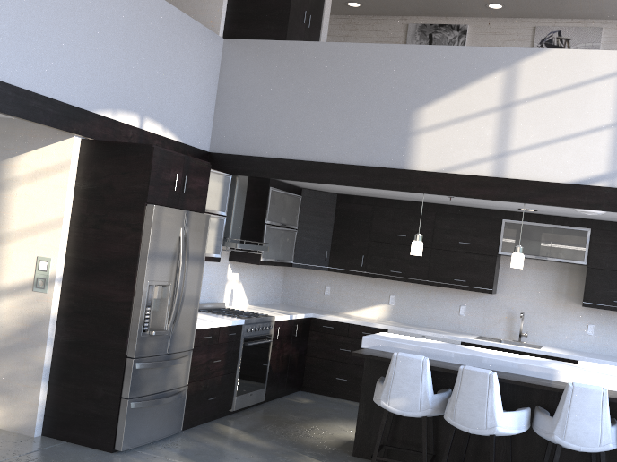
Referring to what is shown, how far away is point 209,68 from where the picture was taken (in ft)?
24.4

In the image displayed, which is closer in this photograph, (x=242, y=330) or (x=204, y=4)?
(x=242, y=330)

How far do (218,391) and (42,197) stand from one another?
2291 millimetres

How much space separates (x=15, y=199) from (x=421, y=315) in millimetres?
4906

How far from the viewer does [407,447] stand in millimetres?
6184

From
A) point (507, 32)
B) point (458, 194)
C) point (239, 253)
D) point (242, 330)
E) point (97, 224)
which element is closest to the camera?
point (97, 224)

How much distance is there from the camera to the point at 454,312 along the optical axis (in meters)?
9.01

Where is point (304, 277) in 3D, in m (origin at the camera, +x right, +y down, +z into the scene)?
(-0.05, 0.56, 9.67)

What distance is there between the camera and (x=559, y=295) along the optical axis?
863cm

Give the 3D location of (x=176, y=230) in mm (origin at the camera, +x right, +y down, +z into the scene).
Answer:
(-975, -3, 5860)

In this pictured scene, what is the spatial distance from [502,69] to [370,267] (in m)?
3.09

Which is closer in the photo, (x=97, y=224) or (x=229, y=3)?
(x=97, y=224)

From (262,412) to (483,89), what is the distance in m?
3.59

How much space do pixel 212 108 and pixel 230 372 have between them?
2.49 meters

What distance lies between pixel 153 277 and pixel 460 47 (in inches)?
129

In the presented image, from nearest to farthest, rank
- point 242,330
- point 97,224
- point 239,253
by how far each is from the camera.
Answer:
point 97,224
point 242,330
point 239,253

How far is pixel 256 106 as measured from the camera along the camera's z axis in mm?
7474

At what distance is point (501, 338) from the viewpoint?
8768mm

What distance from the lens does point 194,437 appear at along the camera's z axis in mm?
6282

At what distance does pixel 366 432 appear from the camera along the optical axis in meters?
6.31

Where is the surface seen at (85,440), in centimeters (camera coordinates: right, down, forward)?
(-158, 149, 563)

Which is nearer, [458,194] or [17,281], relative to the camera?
[17,281]

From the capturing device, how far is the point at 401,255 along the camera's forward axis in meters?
8.93
